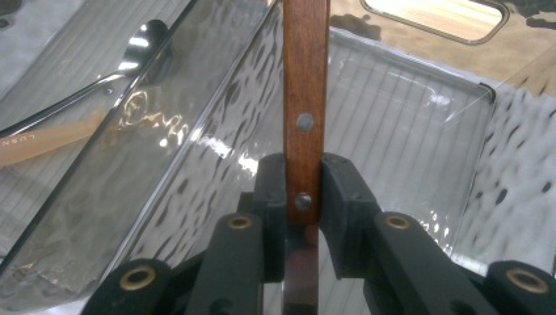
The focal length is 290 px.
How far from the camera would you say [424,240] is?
61 millimetres

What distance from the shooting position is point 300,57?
8.0 centimetres

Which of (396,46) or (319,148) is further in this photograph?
(396,46)

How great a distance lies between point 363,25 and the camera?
0.213 metres

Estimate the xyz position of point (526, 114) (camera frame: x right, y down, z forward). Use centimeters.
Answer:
(14.4, -2.5, 16.4)

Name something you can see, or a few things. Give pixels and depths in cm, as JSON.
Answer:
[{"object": "riveted handle", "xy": [304, 79], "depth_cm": 8.1}]

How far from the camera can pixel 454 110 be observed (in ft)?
0.679

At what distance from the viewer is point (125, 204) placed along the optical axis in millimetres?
169

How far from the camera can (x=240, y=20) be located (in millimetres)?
200

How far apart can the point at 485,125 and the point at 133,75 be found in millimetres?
265

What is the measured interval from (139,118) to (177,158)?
43mm

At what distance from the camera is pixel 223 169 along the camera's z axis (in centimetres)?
17.7

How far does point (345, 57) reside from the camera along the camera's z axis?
0.222 meters

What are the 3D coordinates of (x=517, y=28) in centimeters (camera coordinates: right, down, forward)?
(14.0, -7.5, 16.5)

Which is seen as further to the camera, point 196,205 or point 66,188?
point 196,205

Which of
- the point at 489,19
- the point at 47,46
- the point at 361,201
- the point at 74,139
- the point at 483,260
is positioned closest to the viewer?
the point at 361,201

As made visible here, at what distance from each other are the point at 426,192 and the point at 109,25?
280mm

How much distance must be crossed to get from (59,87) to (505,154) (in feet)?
1.032
